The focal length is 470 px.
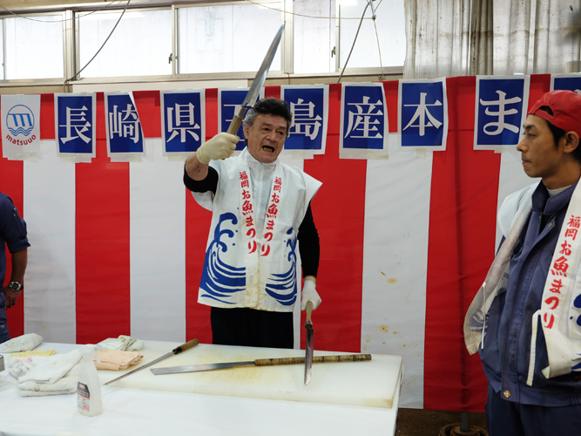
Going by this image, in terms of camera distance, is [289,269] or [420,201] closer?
[289,269]

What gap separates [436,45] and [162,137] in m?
1.98

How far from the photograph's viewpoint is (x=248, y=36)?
405cm

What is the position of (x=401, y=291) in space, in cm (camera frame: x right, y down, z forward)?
(61, 40, 258)

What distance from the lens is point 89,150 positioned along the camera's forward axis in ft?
9.21

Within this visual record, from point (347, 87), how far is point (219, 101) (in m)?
0.72

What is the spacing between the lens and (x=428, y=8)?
3.27 m

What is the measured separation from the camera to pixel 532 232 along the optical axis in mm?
1384

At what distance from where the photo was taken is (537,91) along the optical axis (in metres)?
2.38

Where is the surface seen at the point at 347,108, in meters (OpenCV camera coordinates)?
(0.31, -0.59, 2.54)

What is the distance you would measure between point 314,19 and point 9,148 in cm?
251

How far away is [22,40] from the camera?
14.6ft

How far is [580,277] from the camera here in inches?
48.8

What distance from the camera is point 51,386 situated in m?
1.32

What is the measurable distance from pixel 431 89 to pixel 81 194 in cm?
210

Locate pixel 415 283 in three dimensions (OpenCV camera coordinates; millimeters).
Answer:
(680, 359, 2563)

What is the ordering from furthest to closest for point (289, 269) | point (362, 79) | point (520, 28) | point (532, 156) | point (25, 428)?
point (362, 79) → point (520, 28) → point (289, 269) → point (532, 156) → point (25, 428)

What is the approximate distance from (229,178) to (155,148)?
106 centimetres

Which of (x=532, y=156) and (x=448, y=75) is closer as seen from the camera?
(x=532, y=156)

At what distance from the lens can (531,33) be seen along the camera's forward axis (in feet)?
10.4

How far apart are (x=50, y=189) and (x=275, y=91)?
4.92 ft

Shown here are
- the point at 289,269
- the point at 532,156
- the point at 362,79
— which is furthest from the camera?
the point at 362,79

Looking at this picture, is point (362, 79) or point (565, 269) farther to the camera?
point (362, 79)
